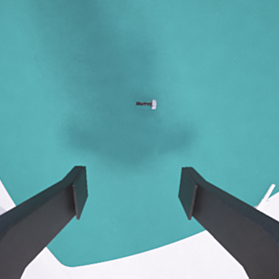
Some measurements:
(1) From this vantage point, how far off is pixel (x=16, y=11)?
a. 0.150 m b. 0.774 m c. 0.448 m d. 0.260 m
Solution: a. 0.150 m
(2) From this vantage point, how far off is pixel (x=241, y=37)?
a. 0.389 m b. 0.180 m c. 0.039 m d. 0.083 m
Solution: b. 0.180 m
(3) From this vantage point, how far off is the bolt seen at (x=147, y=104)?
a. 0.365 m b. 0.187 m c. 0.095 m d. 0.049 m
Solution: b. 0.187 m
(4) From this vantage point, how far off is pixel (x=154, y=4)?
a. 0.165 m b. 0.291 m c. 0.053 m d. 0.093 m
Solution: a. 0.165 m
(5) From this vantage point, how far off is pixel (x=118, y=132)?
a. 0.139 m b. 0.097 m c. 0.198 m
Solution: c. 0.198 m
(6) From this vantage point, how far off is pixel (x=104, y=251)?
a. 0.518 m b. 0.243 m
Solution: b. 0.243 m
